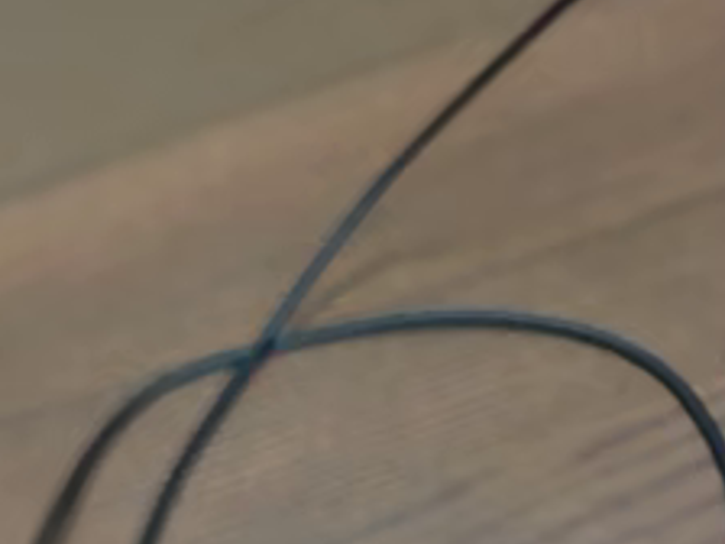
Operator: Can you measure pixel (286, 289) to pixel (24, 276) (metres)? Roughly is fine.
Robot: 0.13
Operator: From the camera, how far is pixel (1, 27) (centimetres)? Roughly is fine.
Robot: 46
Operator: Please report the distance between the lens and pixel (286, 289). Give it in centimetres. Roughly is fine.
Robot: 40
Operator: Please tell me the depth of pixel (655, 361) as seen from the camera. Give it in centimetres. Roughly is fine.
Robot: 34
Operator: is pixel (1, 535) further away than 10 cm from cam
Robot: yes
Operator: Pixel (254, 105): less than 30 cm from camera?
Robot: no
